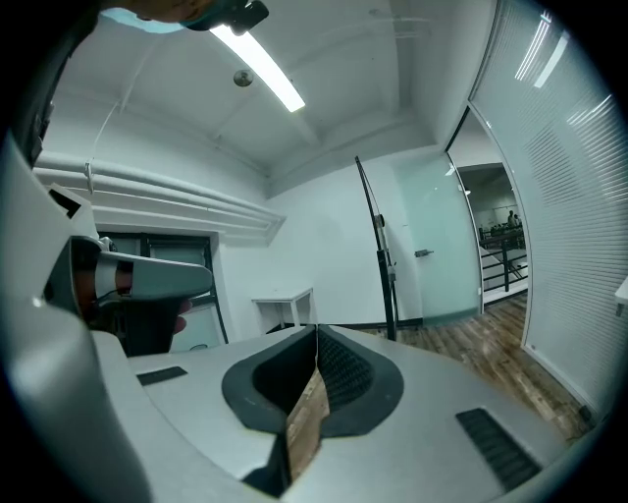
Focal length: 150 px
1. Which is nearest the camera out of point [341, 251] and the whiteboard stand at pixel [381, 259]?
whiteboard stand at pixel [381, 259]
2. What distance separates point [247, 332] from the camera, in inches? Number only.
78.7
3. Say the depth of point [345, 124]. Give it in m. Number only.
2.230
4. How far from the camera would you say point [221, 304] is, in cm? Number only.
188.7
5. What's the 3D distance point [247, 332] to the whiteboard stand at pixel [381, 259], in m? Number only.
2.228
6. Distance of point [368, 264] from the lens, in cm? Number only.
207.2
